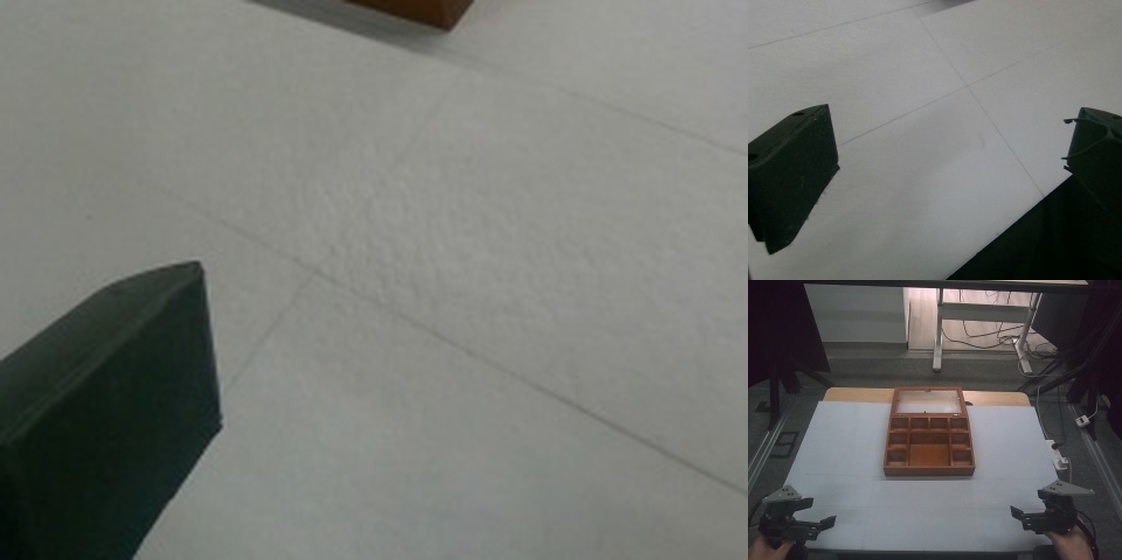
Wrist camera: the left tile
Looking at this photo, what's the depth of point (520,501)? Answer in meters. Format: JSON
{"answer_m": 0.167}
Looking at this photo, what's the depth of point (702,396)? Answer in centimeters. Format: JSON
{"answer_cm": 16.5}
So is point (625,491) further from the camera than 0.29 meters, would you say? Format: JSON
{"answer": false}
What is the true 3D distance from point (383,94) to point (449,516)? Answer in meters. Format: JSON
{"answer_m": 0.140}
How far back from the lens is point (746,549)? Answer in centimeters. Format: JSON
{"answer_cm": 14.8}
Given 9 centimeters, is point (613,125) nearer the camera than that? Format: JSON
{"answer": false}
